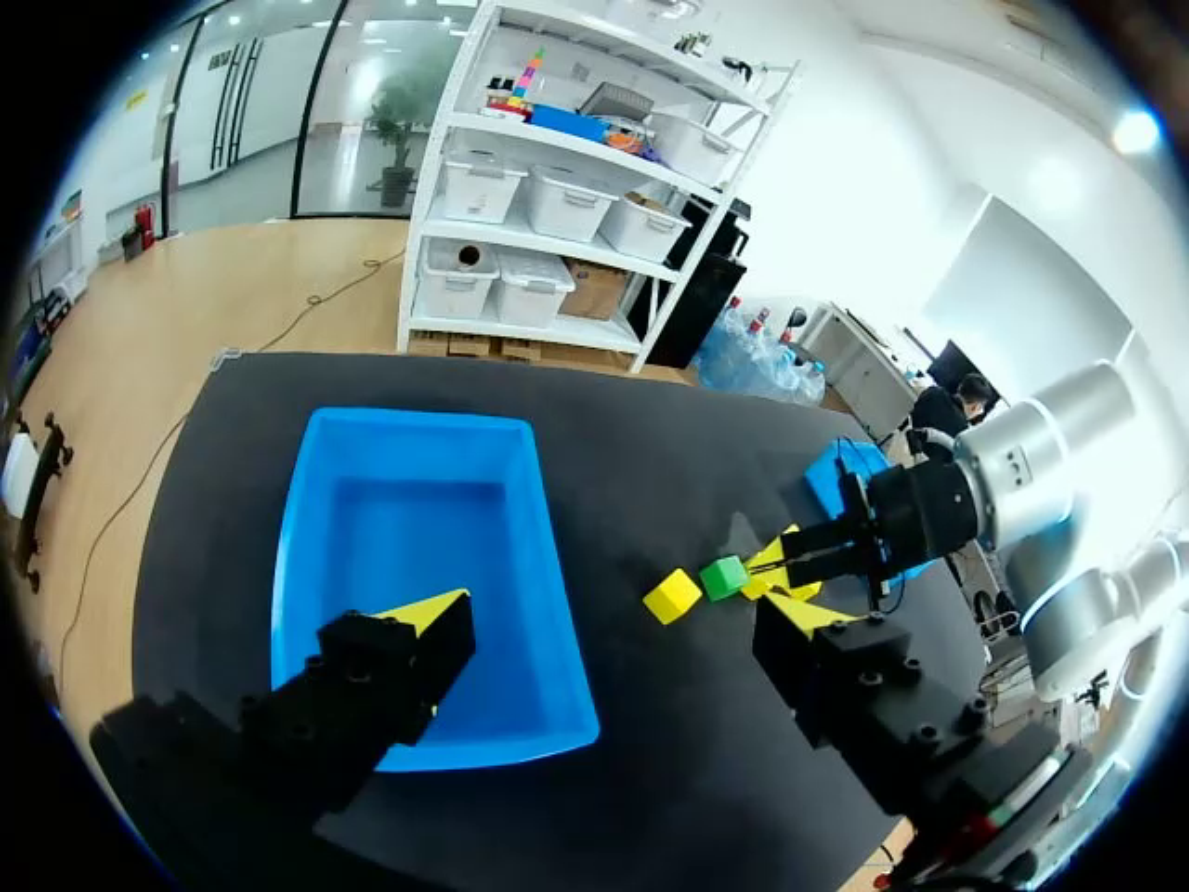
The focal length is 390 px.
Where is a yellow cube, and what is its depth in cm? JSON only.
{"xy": [675, 595], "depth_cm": 29.2}
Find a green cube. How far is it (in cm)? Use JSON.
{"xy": [725, 577], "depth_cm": 32.2}
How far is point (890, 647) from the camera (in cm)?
6.1
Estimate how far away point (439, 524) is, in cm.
27.9
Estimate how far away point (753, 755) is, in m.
0.240
